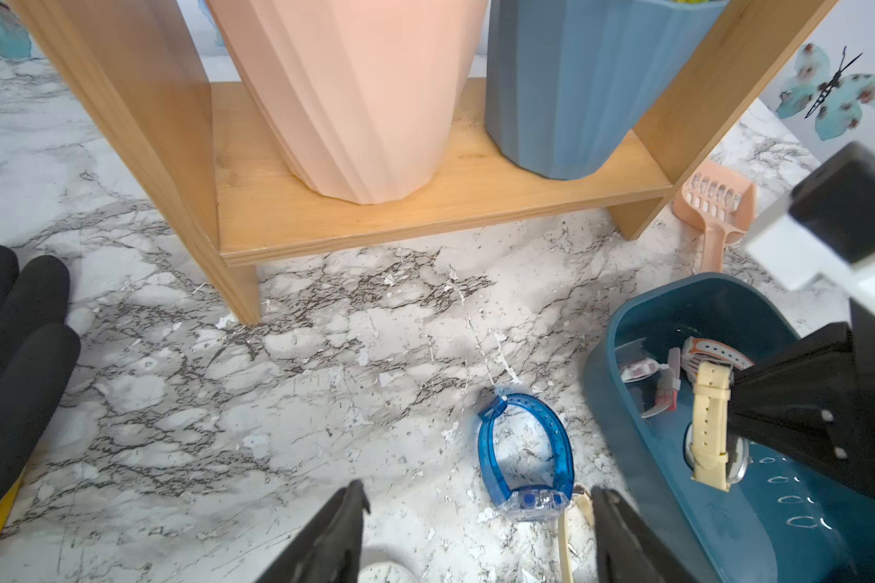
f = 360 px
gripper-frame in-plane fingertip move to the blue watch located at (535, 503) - Right 3.5 cm, down 10.5 cm
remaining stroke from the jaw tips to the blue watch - 7.5 cm
